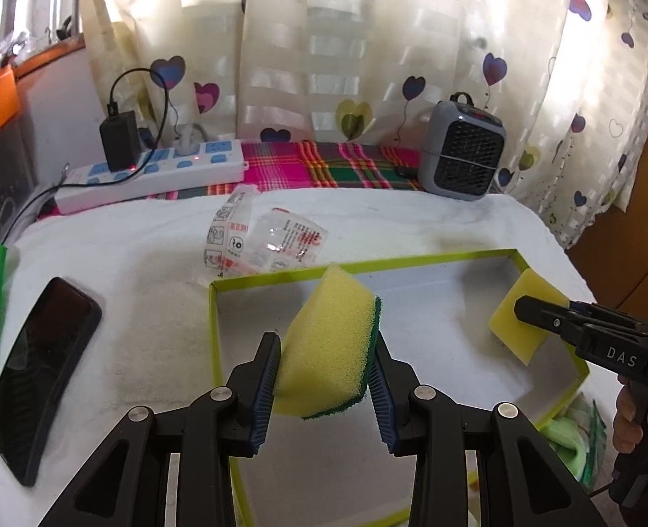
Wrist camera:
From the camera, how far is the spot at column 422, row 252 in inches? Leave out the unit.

10.2

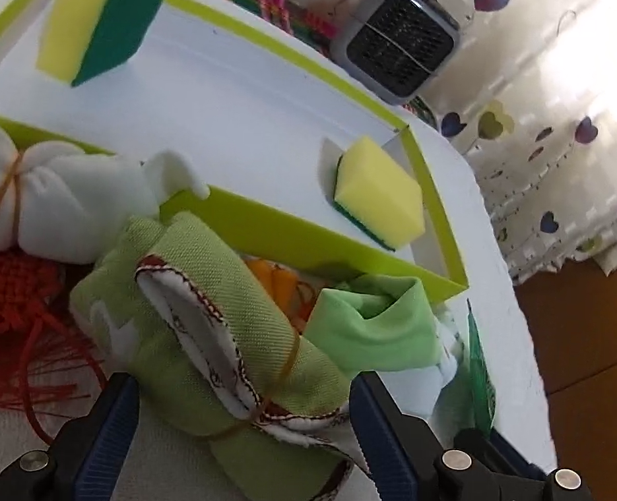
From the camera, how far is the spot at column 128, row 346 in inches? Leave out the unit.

3.9

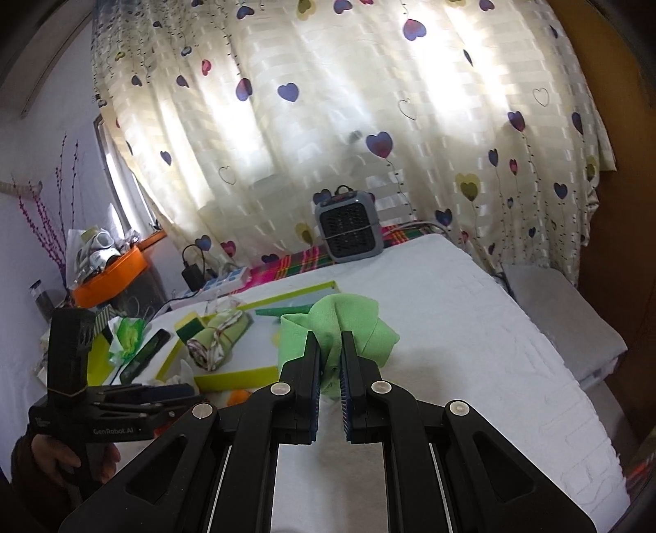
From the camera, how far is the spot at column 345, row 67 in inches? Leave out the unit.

16.6

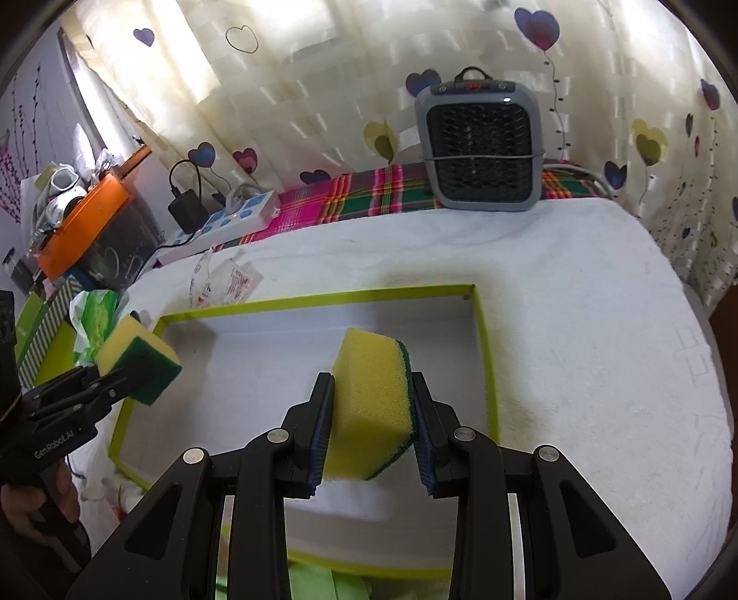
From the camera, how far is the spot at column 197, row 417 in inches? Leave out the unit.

7.1

